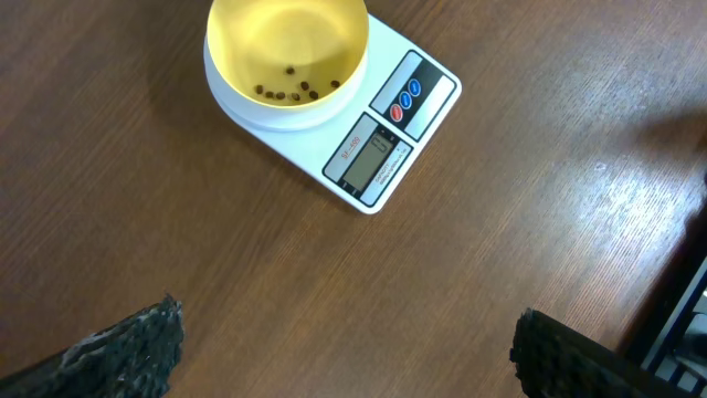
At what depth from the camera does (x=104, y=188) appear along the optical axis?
33.5cm

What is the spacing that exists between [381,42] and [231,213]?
0.209 meters

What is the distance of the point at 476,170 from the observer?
0.338 m

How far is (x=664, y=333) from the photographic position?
30.8 cm

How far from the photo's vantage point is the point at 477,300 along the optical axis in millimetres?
326

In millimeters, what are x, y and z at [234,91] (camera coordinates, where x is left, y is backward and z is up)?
(86, -256, 78)

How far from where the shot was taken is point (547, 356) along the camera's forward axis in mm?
85

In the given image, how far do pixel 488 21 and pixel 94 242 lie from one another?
43.3 cm

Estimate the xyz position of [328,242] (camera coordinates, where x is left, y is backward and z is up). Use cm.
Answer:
(2.4, -33.0, -3.9)

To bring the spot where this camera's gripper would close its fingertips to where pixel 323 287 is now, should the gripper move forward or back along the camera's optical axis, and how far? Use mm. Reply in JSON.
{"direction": "forward", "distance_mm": 231}

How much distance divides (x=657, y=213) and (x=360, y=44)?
31.7cm

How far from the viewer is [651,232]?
334 mm

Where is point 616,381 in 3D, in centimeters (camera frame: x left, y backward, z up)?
(-4.7, -6.4, -3.3)

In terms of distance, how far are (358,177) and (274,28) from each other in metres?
0.146

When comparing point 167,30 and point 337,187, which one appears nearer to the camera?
point 337,187

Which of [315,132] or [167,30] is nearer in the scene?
[315,132]

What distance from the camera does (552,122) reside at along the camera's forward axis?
0.343 m

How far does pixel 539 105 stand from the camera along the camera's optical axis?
34.5 centimetres

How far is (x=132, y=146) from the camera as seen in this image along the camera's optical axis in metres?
0.339

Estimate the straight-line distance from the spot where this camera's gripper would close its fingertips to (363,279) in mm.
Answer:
236

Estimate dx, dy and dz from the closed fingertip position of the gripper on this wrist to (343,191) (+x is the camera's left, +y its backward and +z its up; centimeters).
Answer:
(0.9, -22.0, 4.1)

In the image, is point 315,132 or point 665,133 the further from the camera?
point 665,133

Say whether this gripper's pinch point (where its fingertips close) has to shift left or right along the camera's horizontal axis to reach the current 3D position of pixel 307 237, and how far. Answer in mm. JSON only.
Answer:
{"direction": "left", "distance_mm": 42}

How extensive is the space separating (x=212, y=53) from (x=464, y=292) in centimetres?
28.7

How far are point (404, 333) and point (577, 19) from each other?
349 mm
